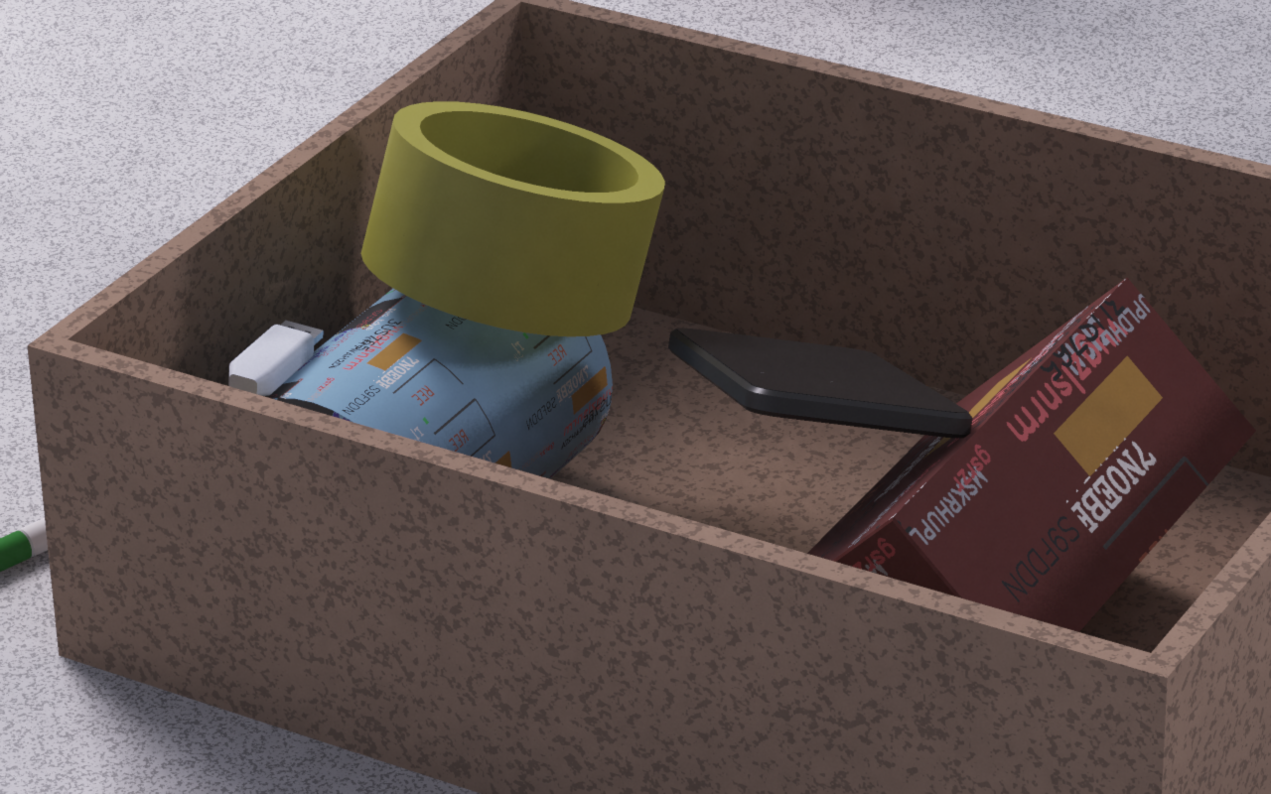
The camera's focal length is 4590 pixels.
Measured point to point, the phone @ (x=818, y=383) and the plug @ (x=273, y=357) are 0.2m apart.
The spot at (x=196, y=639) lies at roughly 1.5m from the camera.
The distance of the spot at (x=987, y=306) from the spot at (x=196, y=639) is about 0.3m.
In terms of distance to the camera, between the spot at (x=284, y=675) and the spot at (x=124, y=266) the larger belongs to the spot at (x=124, y=266).
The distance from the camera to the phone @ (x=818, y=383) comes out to 1.5m.
